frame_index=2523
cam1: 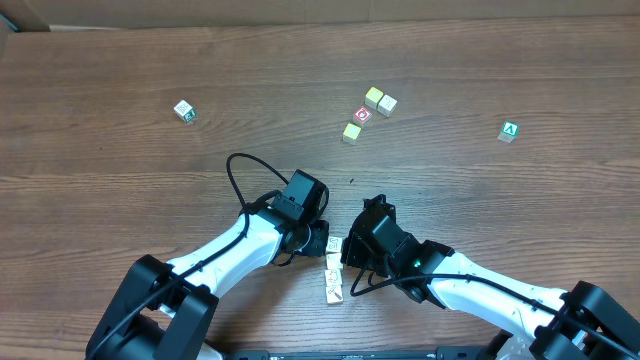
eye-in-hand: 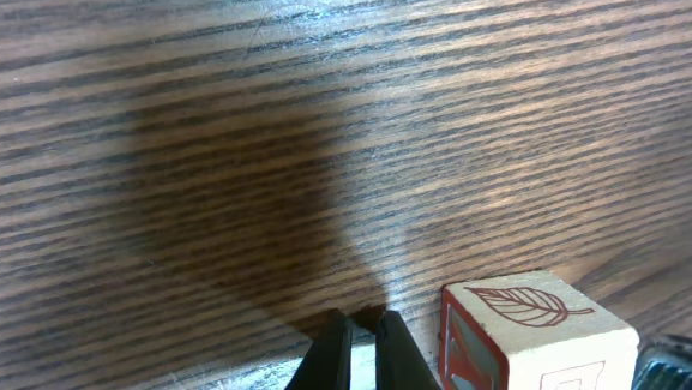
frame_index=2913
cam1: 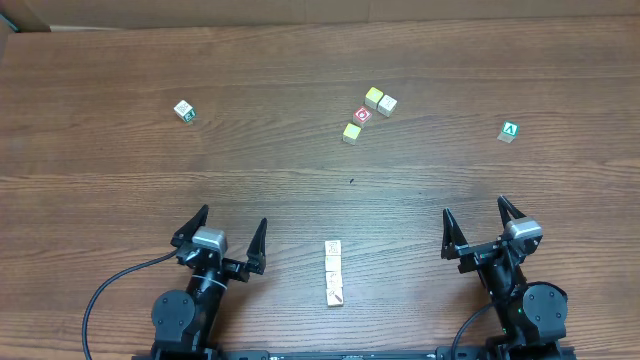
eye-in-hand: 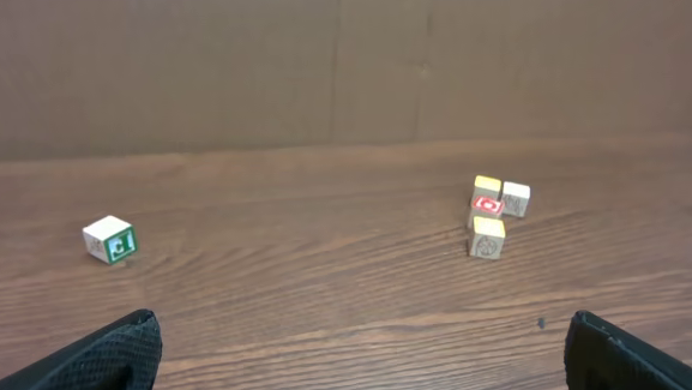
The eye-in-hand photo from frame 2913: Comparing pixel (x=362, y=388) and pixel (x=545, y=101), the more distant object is pixel (x=545, y=101).
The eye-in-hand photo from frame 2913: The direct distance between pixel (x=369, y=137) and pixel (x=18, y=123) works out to 494 mm.
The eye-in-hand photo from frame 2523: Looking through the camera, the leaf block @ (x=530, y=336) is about 78 mm away.
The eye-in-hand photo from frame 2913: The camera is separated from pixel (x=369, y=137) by 649 mm.
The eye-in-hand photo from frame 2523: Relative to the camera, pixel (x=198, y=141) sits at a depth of 78 mm.
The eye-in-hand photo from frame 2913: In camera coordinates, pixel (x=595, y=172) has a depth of 590 mm.
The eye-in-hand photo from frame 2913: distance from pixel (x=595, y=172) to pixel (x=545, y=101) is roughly 172 mm
